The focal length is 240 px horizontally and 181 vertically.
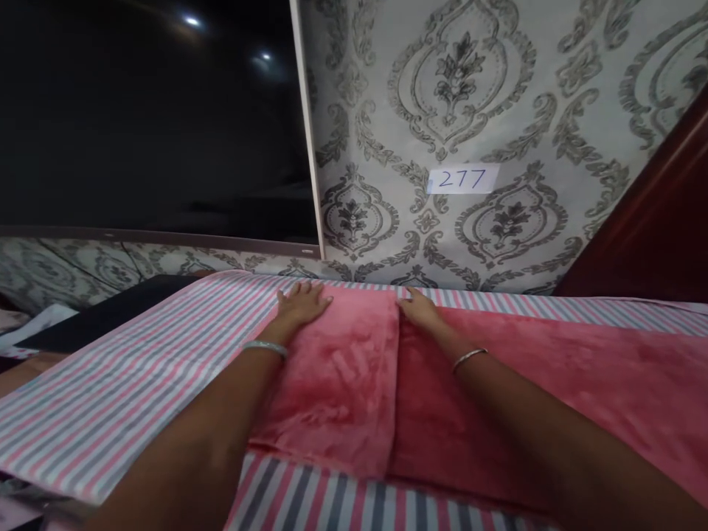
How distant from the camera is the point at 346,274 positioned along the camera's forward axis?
704 millimetres

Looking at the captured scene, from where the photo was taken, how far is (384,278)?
0.689m

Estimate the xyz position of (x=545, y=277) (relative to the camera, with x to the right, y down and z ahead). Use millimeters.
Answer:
(494, 41, 616)

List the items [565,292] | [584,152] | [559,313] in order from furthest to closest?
[565,292], [559,313], [584,152]

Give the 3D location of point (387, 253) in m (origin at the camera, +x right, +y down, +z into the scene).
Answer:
(0.090, -0.040, 0.631)

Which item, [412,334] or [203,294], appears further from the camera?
[203,294]

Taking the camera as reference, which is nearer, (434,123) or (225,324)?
(434,123)

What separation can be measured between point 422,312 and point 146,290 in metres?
0.848

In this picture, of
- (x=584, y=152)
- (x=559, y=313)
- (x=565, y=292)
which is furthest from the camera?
(x=565, y=292)

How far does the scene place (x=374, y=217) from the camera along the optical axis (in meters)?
0.569

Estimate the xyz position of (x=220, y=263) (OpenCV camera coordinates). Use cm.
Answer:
(-43.3, -0.8, 76.5)

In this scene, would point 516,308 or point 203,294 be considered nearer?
point 516,308

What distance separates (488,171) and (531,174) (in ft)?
0.258

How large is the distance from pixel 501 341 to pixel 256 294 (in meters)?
0.560

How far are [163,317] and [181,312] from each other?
0.119ft

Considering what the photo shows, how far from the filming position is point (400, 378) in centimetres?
37.0

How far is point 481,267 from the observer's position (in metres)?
0.621

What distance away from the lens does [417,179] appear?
501 mm

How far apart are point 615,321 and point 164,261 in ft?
4.157

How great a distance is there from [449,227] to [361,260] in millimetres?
248

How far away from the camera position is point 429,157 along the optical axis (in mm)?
469

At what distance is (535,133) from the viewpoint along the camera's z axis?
420mm

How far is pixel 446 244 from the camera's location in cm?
59.0
